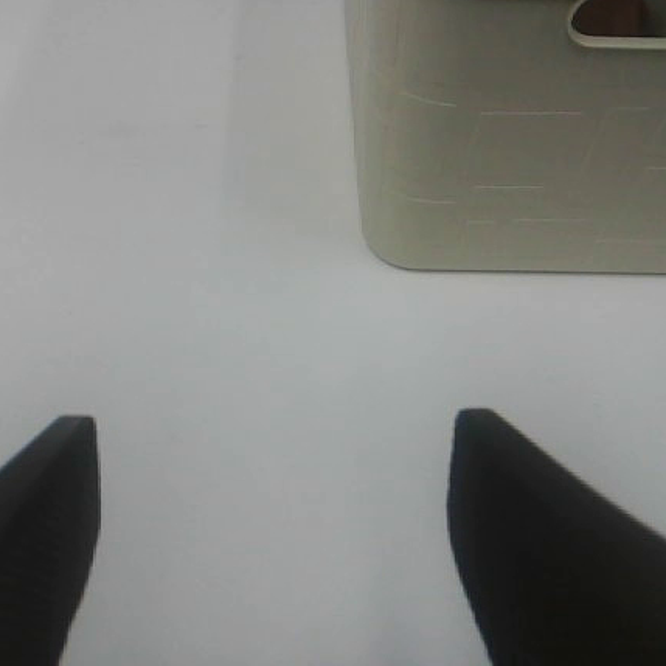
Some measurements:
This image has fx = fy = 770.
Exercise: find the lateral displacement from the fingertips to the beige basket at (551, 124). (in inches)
Right by 5.3 inches.
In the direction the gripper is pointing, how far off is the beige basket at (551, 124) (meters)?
About 0.251 meters.
